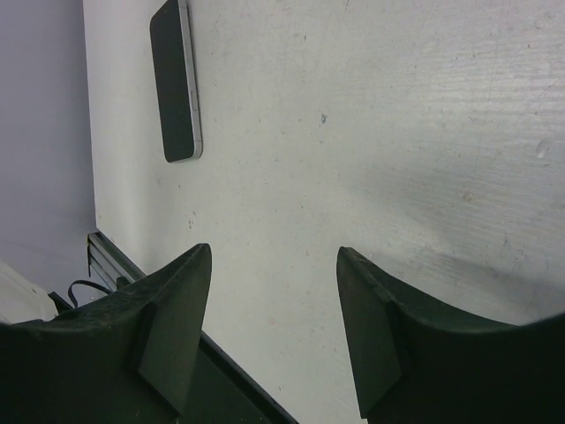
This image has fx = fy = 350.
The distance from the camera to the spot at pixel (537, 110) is 13.0 cm.
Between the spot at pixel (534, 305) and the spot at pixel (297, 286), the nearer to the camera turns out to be the spot at pixel (534, 305).
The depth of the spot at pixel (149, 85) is 39.0 cm.
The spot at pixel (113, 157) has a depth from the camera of 51.4 cm.
